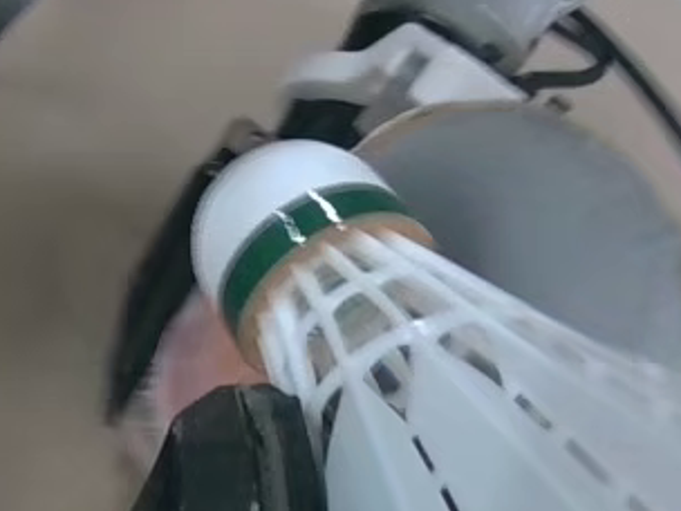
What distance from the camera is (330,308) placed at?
8.9 cm

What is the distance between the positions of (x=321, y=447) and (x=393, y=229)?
0.032m

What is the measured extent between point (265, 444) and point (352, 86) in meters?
0.173

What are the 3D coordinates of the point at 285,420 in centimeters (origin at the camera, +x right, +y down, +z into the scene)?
(-0.5, 1.4, 7.3)

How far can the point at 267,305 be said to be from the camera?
95 millimetres

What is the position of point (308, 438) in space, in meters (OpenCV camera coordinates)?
(-0.003, 0.016, 0.076)

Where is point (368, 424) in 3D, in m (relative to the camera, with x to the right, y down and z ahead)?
(0.002, 0.014, 0.074)

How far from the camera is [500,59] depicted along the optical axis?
25.3 centimetres

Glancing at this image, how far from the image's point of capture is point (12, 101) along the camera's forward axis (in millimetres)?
315

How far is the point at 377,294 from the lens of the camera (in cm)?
8.8

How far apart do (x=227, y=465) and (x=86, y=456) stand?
0.176 m

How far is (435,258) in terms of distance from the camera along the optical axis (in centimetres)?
9.2

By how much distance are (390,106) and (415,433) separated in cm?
16.5

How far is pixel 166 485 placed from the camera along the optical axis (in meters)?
0.069

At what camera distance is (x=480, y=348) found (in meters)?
0.081

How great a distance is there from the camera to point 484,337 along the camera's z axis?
81 millimetres

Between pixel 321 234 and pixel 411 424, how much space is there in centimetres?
3.0

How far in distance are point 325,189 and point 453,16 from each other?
0.526 feet
